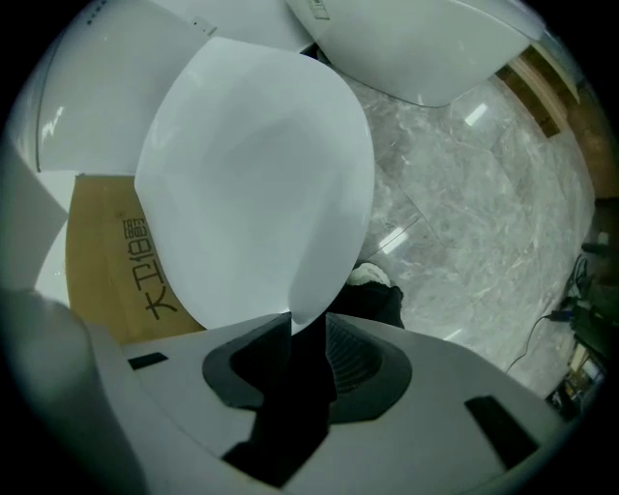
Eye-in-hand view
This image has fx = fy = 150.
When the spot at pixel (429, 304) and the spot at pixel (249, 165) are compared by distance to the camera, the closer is the spot at pixel (249, 165).
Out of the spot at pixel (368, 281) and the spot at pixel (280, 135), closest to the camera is the spot at pixel (280, 135).
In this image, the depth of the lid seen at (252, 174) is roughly 121 mm.
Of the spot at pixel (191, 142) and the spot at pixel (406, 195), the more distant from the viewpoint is the spot at pixel (406, 195).
